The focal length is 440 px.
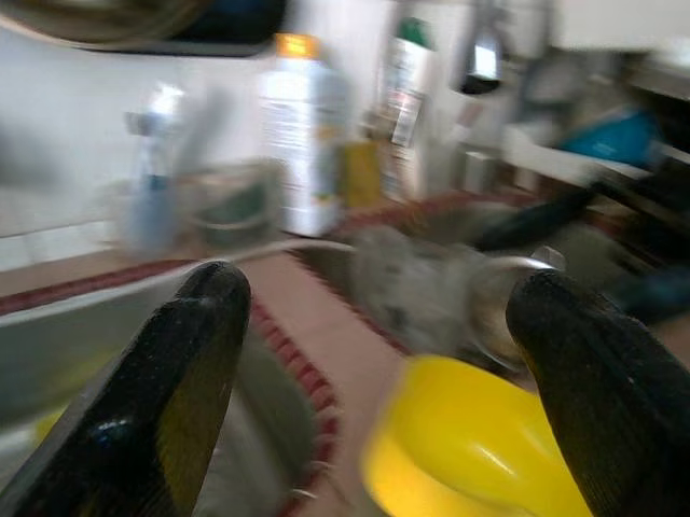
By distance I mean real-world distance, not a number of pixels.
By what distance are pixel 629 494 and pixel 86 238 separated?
0.548 metres

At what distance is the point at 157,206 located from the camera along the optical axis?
0.462m

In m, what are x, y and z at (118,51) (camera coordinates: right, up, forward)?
(-0.228, 0.207, 0.435)

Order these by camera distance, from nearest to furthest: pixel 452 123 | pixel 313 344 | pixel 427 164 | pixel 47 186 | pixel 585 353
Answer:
pixel 585 353
pixel 313 344
pixel 47 186
pixel 427 164
pixel 452 123

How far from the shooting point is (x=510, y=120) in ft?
2.381

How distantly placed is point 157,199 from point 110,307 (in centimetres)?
12.1

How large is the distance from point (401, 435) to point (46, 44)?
483 mm

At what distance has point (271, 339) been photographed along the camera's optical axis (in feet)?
1.215

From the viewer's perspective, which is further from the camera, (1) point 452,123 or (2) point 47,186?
(1) point 452,123

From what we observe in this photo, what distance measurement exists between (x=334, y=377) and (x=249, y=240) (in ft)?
0.703

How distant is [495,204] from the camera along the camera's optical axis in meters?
0.701

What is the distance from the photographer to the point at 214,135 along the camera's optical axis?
1.731 ft

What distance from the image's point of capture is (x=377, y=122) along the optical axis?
61.9 centimetres

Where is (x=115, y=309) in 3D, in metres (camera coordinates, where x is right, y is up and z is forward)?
(-0.235, -0.054, 0.446)

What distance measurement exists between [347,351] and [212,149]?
1.064ft

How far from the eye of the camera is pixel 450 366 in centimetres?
22.9

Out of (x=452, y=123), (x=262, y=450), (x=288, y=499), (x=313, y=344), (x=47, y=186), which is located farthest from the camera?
(x=452, y=123)

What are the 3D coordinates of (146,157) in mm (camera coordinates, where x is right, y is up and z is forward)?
(-198, 99, 433)

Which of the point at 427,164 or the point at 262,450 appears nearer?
the point at 262,450

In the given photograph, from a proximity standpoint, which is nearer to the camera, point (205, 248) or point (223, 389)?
point (223, 389)

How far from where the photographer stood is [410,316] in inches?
23.36

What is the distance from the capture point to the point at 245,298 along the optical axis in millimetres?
99

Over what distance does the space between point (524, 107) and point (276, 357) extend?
23.84 inches
